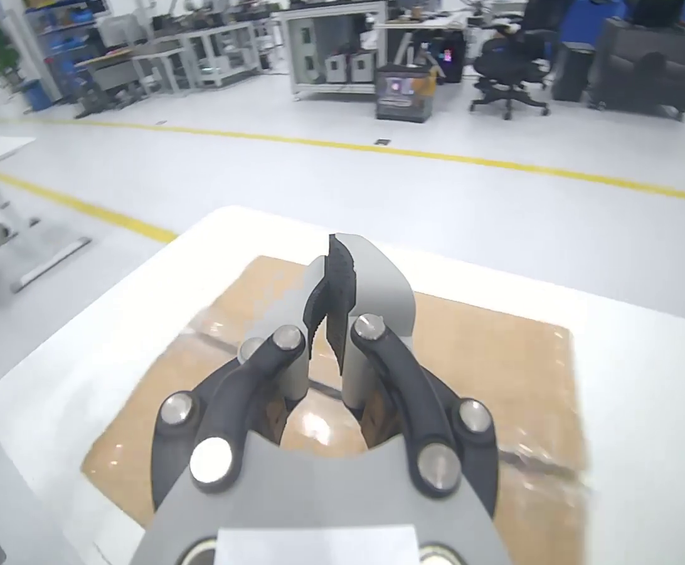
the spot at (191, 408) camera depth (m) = 0.071
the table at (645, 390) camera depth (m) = 0.362
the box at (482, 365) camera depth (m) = 0.233
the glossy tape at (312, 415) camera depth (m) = 0.223
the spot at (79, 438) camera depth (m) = 0.377
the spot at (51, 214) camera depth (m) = 1.980
